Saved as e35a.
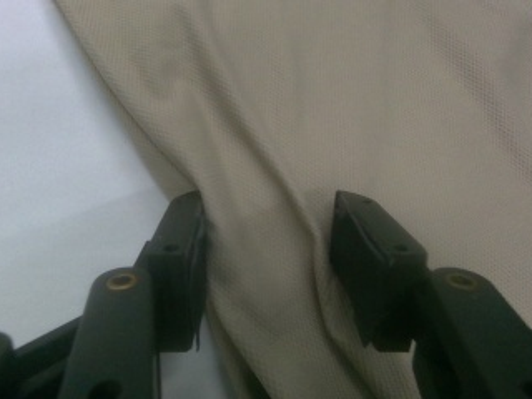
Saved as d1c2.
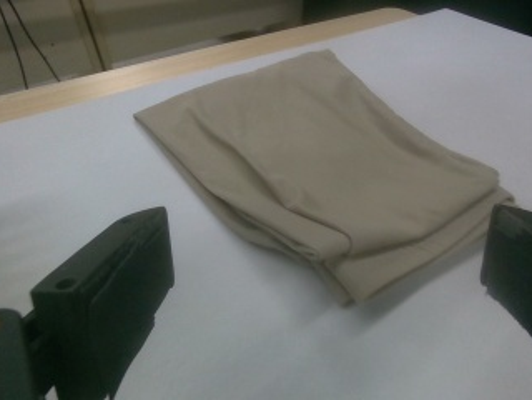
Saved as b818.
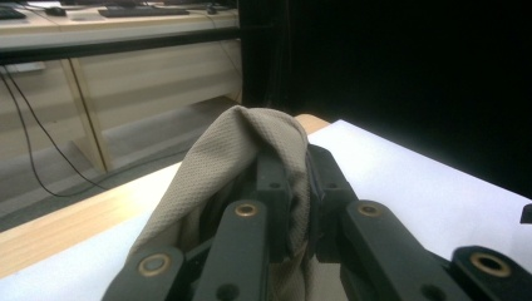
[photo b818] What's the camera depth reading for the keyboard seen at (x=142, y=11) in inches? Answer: 53.3 in
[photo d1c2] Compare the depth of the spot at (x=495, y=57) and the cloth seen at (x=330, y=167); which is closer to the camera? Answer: the cloth seen at (x=330, y=167)
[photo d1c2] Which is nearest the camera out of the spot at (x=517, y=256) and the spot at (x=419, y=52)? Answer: the spot at (x=517, y=256)
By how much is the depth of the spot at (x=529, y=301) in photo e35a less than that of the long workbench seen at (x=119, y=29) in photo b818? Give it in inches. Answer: 40.6 in
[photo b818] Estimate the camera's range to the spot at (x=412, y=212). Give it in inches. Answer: 15.7 in
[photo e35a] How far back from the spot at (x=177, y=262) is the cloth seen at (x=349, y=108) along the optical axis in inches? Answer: 1.6 in
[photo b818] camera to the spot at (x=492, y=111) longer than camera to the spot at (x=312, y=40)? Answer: no
